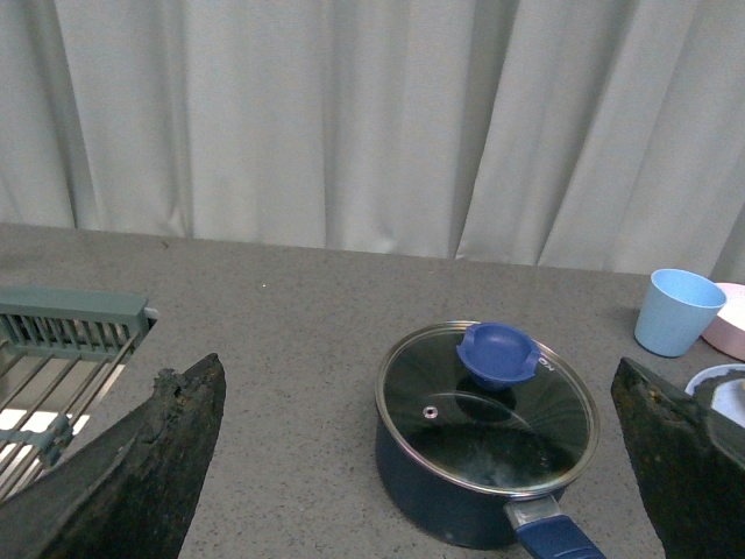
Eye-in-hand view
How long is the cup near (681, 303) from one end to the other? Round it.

About 10 centimeters.

